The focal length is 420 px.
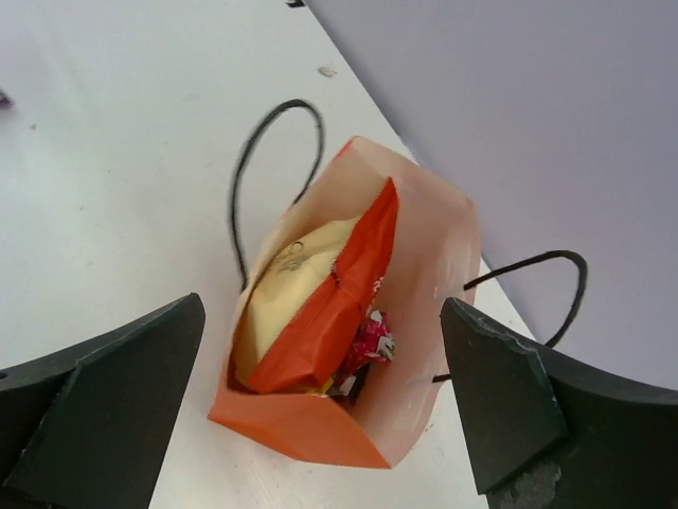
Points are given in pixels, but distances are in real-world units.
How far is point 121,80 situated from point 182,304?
1.911 ft

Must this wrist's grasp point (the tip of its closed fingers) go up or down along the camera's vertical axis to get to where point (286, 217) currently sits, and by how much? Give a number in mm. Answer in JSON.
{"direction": "up", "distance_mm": 47}

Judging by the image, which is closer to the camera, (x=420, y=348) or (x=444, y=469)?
(x=420, y=348)

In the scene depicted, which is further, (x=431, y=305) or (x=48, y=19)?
(x=48, y=19)

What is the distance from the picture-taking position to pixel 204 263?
0.514 m

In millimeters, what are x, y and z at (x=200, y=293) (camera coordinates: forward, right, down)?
(498, -167, 39)

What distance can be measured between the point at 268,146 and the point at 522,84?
35.0 centimetres

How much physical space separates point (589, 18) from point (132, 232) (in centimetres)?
55.8

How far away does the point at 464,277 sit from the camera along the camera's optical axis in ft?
1.025

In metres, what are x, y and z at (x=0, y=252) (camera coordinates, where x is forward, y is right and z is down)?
(0.448, -0.371, -0.009)

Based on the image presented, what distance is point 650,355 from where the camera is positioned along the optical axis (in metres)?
0.501

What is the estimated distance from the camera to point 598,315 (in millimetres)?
538

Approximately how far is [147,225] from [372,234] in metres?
0.325

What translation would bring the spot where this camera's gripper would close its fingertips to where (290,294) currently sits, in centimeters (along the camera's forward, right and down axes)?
(14.2, -2.8, 0.7)

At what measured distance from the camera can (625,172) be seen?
448 mm

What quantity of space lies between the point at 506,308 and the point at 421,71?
1.255 ft

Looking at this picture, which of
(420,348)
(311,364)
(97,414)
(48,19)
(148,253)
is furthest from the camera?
(48,19)

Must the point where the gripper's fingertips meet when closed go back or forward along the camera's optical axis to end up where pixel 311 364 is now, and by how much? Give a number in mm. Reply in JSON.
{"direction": "forward", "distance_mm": 119}

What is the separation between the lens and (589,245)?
1.682 feet

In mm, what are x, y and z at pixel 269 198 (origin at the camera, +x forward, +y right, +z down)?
(578, -97, -86)

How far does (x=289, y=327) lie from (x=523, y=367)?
0.648ft

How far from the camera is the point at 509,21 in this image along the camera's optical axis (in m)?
0.489

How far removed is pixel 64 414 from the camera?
7.5 cm

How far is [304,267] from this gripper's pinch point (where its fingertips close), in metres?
0.161

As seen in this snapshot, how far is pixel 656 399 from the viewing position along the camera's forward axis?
0.060 meters

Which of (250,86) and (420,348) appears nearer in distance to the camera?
(420,348)

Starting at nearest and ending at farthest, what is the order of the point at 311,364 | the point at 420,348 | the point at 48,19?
the point at 311,364, the point at 420,348, the point at 48,19
